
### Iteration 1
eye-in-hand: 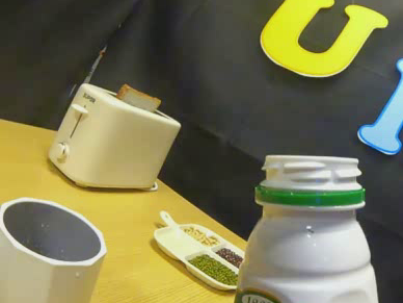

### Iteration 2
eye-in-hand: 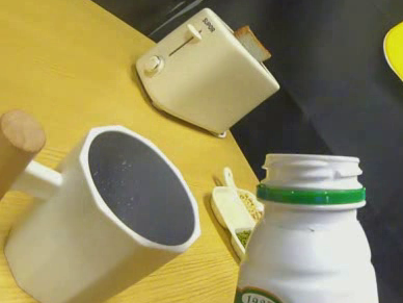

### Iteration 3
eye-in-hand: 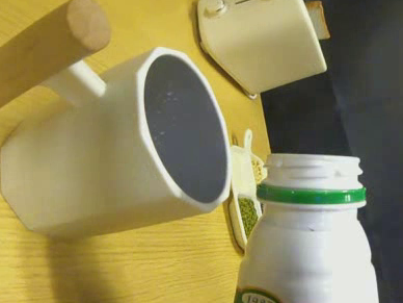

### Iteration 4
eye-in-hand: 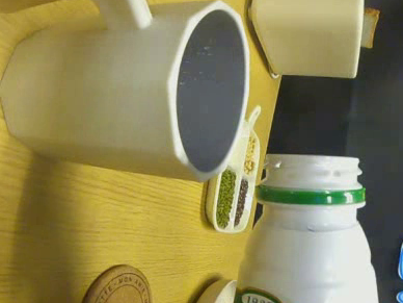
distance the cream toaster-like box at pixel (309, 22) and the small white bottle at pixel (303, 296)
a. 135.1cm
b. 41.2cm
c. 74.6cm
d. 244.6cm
b
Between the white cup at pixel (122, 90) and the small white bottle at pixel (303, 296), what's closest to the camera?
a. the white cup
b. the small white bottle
b
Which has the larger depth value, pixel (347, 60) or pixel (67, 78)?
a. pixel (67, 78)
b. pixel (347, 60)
b
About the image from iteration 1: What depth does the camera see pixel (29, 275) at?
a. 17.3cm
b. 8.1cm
a
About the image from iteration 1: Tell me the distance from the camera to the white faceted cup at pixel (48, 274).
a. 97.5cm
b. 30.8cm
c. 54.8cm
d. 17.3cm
d
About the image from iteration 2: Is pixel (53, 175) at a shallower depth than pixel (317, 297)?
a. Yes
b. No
b
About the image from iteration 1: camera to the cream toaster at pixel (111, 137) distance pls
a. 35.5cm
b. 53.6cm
b
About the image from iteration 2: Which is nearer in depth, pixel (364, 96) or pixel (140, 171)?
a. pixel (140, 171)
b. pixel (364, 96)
a
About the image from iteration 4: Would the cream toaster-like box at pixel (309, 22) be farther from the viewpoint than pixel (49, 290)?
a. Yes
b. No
a
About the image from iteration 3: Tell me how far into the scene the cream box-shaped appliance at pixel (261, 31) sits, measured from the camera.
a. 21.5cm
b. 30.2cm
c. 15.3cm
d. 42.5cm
d
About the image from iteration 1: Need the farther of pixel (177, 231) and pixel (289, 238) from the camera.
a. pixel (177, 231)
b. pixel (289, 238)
a
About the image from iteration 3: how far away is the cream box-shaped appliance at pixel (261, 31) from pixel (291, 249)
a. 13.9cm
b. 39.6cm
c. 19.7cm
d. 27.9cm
b
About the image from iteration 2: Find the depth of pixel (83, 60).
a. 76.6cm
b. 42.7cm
b
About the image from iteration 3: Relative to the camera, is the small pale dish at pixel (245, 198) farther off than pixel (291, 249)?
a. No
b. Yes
b
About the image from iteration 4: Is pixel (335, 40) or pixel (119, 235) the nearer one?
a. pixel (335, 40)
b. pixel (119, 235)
b
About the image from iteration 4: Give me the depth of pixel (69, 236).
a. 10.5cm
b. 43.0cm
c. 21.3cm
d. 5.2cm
c
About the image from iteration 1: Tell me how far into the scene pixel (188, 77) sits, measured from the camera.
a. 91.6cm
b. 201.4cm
a
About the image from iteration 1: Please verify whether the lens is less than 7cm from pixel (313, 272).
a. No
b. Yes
a
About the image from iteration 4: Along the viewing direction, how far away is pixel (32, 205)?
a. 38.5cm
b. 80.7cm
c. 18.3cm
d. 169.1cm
c
